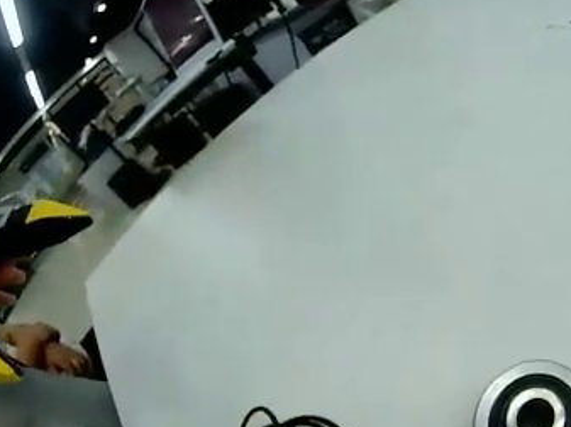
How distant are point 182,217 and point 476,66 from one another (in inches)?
14.10

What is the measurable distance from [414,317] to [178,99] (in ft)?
1.92

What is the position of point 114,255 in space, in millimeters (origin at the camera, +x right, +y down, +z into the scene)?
(-246, 52, 473)

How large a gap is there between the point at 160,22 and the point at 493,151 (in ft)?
2.64

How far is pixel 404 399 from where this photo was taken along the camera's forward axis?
123 mm

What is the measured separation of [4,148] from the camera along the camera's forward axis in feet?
13.60

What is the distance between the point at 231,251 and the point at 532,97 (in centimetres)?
27.1

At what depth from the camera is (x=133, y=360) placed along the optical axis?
0.823 ft

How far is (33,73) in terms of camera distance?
3688 millimetres

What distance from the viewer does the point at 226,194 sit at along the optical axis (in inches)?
14.74

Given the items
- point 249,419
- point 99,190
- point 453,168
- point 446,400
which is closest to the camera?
point 446,400

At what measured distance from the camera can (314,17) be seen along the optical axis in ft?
6.27

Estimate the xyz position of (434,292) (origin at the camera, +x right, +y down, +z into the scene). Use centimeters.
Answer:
(7.0, 3.4, 15.3)

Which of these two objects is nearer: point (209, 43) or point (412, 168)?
point (412, 168)

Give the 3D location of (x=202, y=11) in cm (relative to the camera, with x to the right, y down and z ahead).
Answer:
(-14.2, -36.8, 55.5)

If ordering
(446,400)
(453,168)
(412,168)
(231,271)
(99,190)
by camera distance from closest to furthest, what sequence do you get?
(446,400), (453,168), (412,168), (231,271), (99,190)

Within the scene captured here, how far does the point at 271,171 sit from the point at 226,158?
0.14 m

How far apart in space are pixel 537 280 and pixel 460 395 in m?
0.06

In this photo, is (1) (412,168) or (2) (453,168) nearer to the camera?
(2) (453,168)

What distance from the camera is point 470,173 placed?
0.651 ft

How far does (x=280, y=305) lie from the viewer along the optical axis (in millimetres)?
204

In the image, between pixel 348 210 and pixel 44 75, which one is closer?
pixel 348 210

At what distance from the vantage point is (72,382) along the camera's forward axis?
24.7 centimetres
